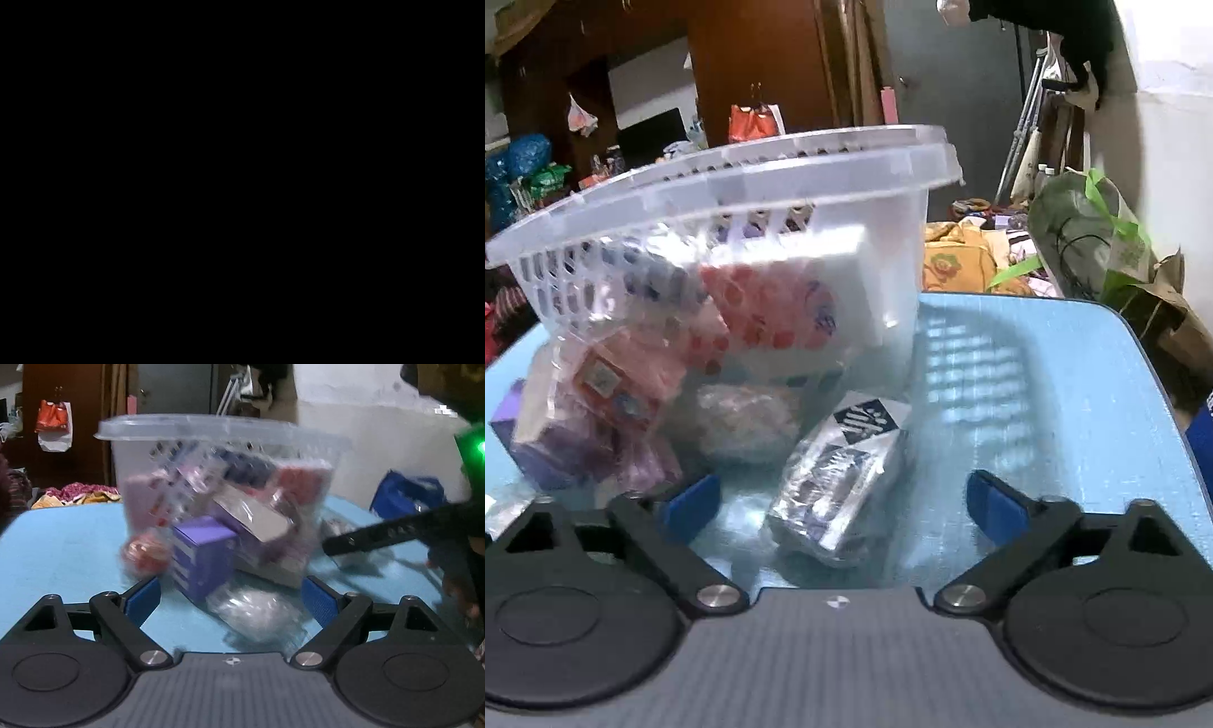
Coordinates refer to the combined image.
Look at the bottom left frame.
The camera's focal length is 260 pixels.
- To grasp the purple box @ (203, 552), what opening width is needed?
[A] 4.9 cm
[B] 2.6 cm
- [A]
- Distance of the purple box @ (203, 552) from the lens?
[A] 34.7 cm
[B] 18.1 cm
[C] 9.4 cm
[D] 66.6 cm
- [B]
